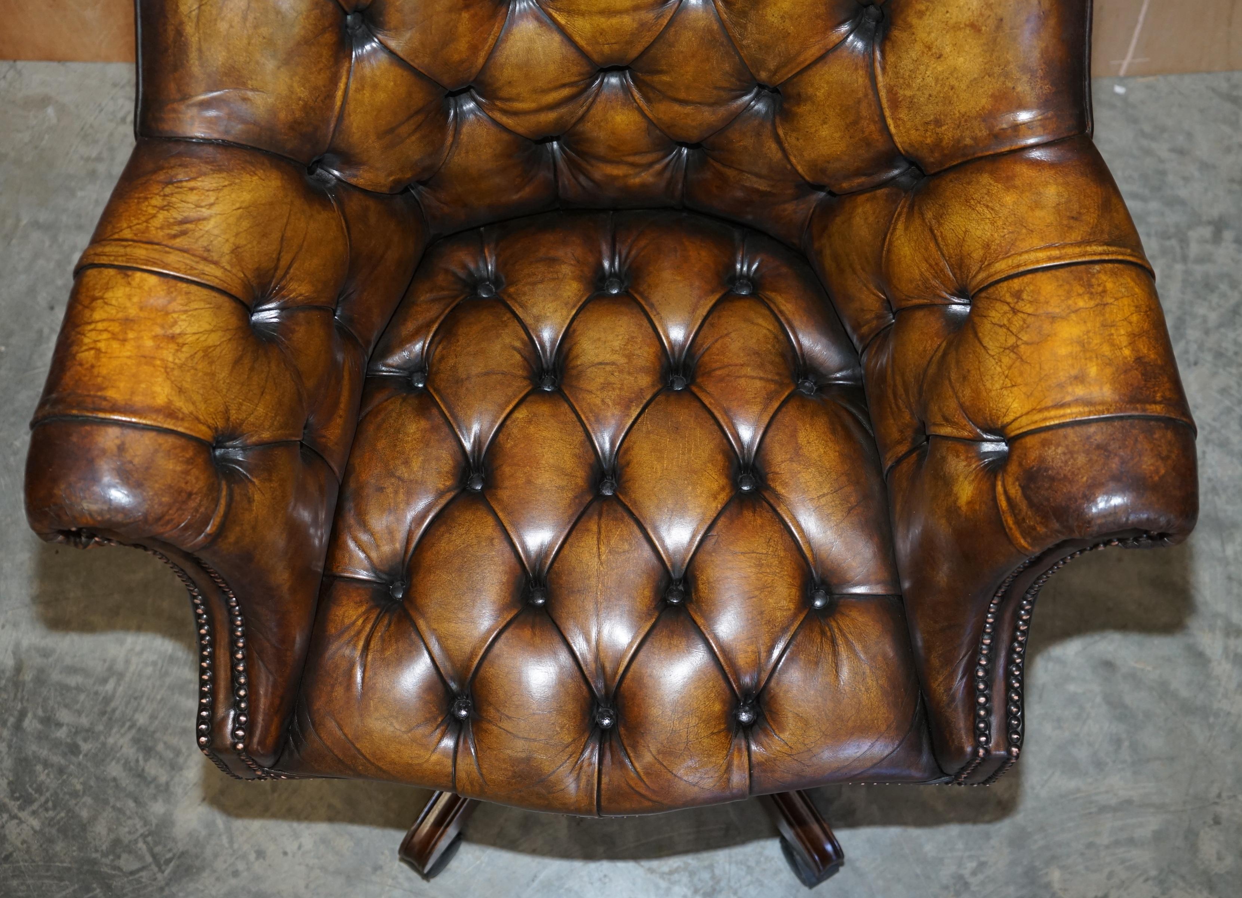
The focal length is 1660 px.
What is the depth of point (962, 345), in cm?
131.8
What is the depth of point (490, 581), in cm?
140.0
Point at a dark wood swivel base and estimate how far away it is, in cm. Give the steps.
Position in the image: (781, 810)
Edge pixels: (405, 836), (833, 836)
Size in pixels = 833 - 405 = 428 px
Physical size ~ 44.1 cm
Distance = focal length * physical size / size in pixels = 1660 * 44.1 / 428 = 171.0 cm
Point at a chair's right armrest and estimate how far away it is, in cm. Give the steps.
Position in the image: (1005, 405)
Edge pixels: (1005, 768), (1010, 152)
Size in pixels = sqrt((1010 - 1005)**2 + (768 - 152)**2) = 616 px
Physical size ~ 48.3 cm
Distance = focal length * physical size / size in pixels = 1660 * 48.3 / 616 = 130.2 cm
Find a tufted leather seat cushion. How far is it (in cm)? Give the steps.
Position in the image: (615, 530)
Edge pixels: (600, 809), (630, 212)
Size in pixels = sqrt((630 - 600)**2 + (809 - 212)**2) = 598 px
Physical size ~ 50.8 cm
Distance = focal length * physical size / size in pixels = 1660 * 50.8 / 598 = 141.0 cm
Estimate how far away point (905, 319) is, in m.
1.384
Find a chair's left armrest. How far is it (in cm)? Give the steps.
Position in the image: (220, 402)
Edge pixels: (205, 750), (235, 149)
Size in pixels = sqrt((235 - 205)**2 + (750 - 149)**2) = 602 px
Physical size ~ 47.1 cm
Distance = focal length * physical size / size in pixels = 1660 * 47.1 / 602 = 129.9 cm
